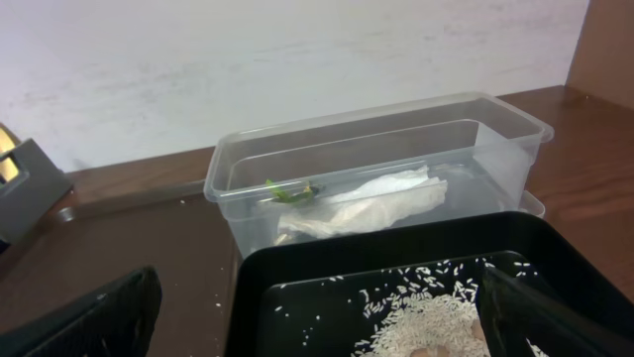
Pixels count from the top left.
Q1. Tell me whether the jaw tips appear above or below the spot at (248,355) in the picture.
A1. In the picture, the jaw tips are above the spot at (248,355).

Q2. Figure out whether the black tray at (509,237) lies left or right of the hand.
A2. Hmm, right.

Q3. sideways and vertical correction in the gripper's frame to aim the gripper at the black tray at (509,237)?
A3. You'd move 181 millimetres to the right and 104 millimetres down.

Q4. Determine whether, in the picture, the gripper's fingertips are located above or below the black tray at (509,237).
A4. The gripper's fingertips appear below the black tray at (509,237) in the picture.

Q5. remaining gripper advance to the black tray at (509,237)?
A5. About 177 millimetres.

